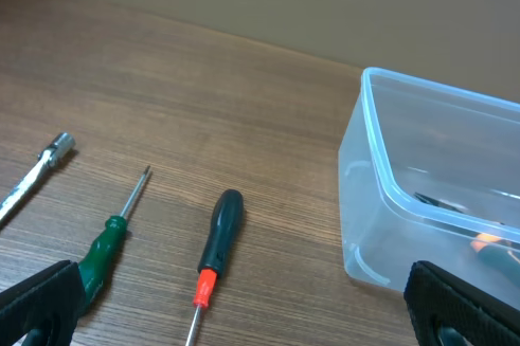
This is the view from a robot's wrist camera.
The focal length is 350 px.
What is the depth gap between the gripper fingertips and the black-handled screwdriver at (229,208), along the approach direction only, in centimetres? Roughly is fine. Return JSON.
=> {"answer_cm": 15}
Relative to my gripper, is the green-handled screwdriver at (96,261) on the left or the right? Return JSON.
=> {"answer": "left"}
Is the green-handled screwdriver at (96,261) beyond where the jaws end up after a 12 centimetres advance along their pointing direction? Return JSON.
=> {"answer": false}
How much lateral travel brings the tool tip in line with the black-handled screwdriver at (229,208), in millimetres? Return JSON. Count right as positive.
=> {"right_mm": -14}
